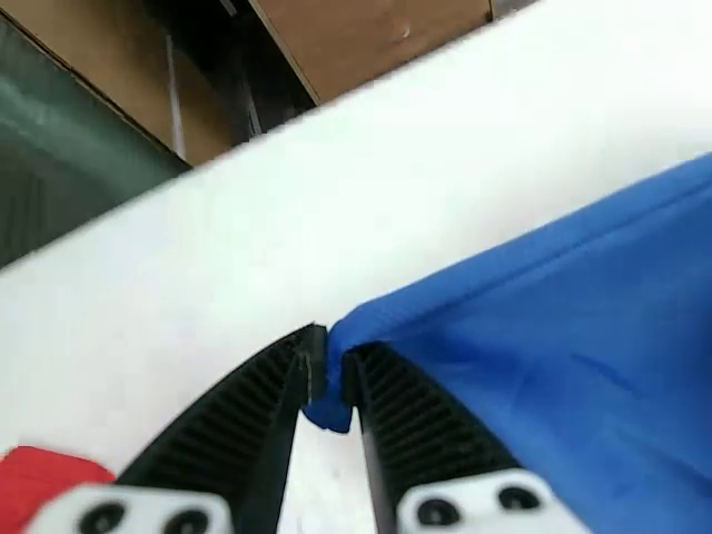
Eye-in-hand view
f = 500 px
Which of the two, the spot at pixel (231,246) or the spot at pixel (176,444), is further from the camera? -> the spot at pixel (231,246)
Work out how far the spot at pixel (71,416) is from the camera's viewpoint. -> around 39.9 cm
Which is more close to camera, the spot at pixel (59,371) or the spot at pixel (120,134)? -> the spot at pixel (59,371)
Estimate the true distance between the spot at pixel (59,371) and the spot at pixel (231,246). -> around 18.1 cm
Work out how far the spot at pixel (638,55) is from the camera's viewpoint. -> around 35.1 cm
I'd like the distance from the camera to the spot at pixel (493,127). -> around 36.9 cm
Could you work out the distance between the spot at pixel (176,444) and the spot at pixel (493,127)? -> around 33.8 cm
